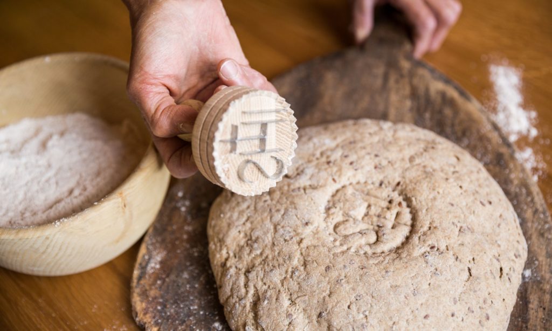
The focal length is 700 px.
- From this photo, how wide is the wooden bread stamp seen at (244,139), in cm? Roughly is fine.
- Edge to edge, the wooden bread stamp seen at (244,139) spans 7 cm.
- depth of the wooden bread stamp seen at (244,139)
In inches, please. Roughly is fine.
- The depth of the wooden bread stamp seen at (244,139) is 17 in.
